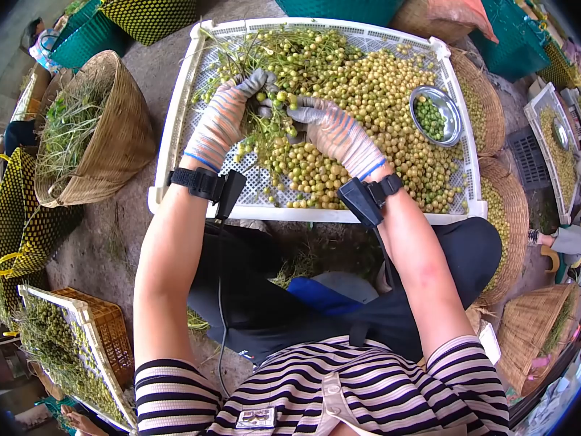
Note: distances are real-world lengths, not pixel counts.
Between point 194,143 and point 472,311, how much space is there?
37.41 inches

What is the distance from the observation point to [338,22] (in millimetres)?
471

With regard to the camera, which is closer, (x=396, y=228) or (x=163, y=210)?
(x=163, y=210)

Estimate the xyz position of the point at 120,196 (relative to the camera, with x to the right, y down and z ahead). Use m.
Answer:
(-0.764, -0.096, 0.794)

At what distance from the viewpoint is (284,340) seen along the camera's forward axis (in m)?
0.367

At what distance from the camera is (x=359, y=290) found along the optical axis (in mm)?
574

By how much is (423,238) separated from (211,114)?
0.329m

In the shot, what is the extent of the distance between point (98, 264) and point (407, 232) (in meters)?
1.225

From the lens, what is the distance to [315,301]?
0.535 m

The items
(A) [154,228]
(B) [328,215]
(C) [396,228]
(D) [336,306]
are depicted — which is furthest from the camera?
(D) [336,306]

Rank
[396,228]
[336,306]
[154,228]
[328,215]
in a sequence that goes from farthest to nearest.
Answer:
[336,306] > [328,215] > [396,228] > [154,228]

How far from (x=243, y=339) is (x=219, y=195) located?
25.5 cm

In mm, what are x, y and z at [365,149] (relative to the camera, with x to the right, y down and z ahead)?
(106, -95, 294)

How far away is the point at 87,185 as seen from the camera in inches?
18.77

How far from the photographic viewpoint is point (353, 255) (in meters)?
0.767

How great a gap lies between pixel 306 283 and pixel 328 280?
6.3cm

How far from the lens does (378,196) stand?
27.9 cm

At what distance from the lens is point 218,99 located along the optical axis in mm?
254

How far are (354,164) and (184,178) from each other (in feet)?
0.771

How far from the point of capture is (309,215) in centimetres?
43.0

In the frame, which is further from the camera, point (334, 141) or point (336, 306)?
point (336, 306)

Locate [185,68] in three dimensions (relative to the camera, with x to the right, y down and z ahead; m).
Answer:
(-0.291, -0.415, 0.468)

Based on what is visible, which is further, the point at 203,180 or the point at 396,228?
the point at 396,228
